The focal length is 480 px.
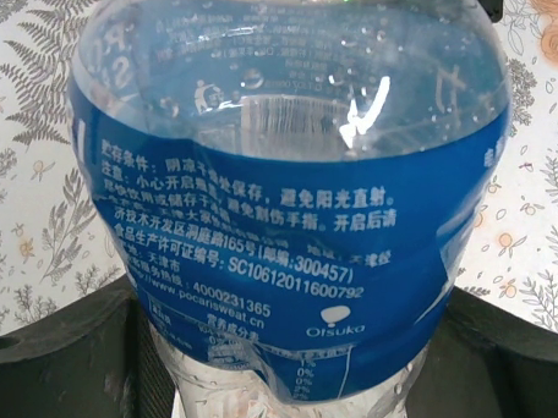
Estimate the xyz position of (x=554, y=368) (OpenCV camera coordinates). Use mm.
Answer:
(30, 17, 51)

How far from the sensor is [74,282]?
0.356 m

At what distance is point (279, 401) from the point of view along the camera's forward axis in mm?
87

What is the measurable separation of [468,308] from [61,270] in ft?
1.093

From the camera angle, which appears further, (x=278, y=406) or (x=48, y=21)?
(x=48, y=21)

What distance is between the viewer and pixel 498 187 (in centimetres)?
32.7

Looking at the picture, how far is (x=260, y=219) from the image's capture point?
0.067m

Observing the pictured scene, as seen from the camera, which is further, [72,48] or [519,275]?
[72,48]

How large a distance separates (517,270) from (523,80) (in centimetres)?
13.5

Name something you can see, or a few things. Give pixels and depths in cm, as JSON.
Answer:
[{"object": "blue-label bottle", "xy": [288, 182], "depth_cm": 6.4}]

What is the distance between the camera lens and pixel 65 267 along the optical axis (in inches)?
14.12

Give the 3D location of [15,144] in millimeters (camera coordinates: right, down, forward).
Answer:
(-209, -51, 377)

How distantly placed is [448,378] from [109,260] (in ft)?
1.018

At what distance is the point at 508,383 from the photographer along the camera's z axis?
0.062 m

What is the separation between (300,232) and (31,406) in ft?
0.135

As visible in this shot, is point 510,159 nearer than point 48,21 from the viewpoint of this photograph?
Yes

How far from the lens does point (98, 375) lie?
8.1 centimetres

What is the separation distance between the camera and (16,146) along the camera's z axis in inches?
14.84
